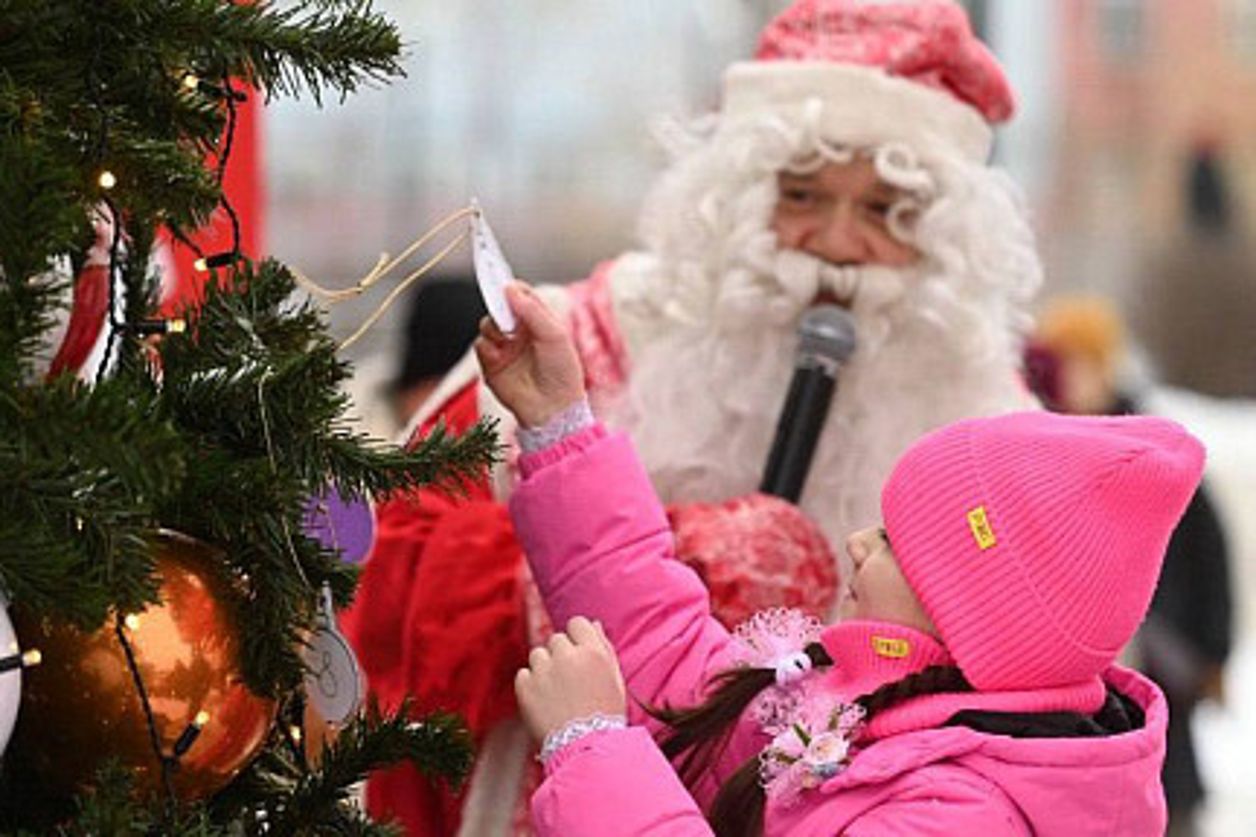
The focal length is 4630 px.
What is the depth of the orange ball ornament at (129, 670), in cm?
309.3
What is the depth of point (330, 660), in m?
3.34
